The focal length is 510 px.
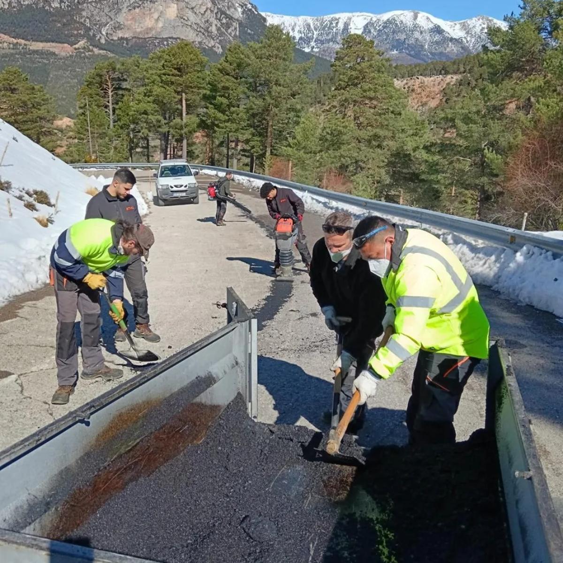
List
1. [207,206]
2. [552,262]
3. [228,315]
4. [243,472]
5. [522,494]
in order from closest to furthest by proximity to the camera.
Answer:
[522,494] < [243,472] < [228,315] < [552,262] < [207,206]

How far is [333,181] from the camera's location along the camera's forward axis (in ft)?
132

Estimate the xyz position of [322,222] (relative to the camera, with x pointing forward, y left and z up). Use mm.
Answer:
(14547, -1158, 1694)

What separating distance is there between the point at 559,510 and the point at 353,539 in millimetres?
1335

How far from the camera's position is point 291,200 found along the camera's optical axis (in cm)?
848

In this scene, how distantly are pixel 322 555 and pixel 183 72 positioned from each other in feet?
185

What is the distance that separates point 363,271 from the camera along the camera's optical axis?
351 centimetres

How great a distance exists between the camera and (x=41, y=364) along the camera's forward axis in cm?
529

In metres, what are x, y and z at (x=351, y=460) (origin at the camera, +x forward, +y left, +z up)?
(3.20, -0.44, -1.12)

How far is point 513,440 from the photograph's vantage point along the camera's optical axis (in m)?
2.32

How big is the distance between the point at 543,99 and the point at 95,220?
2723 centimetres

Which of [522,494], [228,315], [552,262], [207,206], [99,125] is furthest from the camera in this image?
[99,125]

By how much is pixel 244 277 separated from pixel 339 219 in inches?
221

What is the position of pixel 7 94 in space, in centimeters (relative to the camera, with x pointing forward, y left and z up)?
(5684, 3053, 2091)

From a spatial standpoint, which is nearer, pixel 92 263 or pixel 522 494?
pixel 522 494

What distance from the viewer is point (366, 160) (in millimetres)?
41594

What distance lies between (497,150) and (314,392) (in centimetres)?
3128

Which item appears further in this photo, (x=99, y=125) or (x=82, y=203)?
(x=99, y=125)

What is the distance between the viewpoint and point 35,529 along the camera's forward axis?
2264 millimetres

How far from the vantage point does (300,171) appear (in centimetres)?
4184

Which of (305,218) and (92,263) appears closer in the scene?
(92,263)

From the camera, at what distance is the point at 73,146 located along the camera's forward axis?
212 ft

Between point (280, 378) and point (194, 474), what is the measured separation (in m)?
2.00
